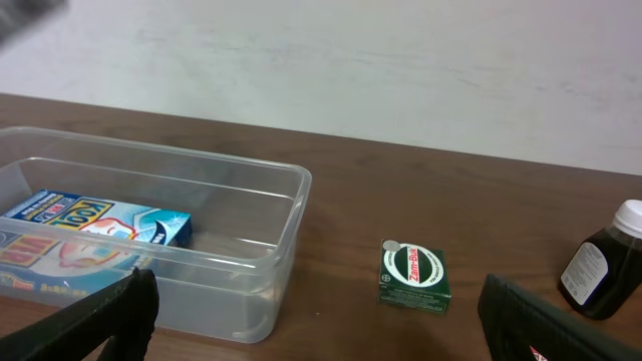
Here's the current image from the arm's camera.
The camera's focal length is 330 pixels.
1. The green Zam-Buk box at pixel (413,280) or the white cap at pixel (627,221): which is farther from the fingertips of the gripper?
the white cap
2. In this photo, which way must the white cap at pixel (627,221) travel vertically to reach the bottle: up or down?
down
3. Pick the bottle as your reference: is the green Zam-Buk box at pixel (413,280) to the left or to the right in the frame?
left
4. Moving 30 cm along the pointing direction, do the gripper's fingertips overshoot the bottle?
yes
